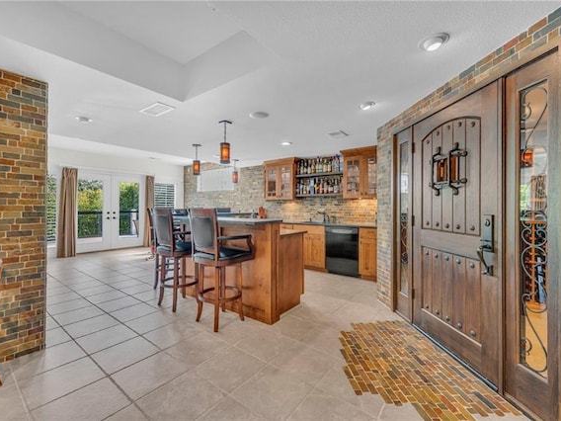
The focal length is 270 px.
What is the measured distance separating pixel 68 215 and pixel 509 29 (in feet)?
27.4

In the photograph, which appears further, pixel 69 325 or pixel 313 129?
pixel 313 129

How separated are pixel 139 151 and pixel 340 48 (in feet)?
19.7

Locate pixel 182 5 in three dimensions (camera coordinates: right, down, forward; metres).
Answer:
(-0.76, -1.58, 2.02)

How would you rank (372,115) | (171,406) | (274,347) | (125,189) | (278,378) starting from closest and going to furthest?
(171,406)
(278,378)
(274,347)
(372,115)
(125,189)

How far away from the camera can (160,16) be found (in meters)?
2.13

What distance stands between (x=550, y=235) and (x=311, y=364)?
6.17 ft

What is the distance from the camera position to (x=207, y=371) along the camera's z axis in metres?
2.13

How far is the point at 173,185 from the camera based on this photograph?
900cm

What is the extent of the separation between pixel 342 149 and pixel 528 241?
3.92m

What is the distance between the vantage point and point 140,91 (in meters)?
2.65

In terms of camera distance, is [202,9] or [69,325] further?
[69,325]

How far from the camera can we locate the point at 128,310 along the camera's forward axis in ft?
10.8

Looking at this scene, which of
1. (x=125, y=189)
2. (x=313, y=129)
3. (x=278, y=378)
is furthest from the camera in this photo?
(x=125, y=189)

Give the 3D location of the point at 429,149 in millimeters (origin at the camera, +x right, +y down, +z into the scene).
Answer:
(1505, -616, 2729)

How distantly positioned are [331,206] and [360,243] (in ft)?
4.44

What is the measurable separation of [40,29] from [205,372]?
289 centimetres

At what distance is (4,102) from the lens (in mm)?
2196

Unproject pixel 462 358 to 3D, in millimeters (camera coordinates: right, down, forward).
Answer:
(1543, 1252, 2288)

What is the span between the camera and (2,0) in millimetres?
1763

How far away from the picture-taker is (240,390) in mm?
1905

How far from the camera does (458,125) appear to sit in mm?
2367

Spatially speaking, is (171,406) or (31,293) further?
(31,293)
